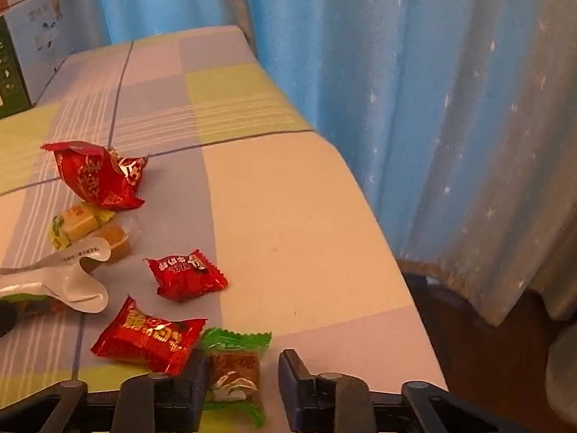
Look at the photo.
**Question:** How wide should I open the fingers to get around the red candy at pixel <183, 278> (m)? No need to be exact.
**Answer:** 0.02 metres

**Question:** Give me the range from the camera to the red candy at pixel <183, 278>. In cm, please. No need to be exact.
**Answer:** 20 centimetres

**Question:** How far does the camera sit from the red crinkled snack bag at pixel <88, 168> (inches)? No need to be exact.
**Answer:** 9 inches

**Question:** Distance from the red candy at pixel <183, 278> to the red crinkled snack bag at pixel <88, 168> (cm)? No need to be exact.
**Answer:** 10 centimetres

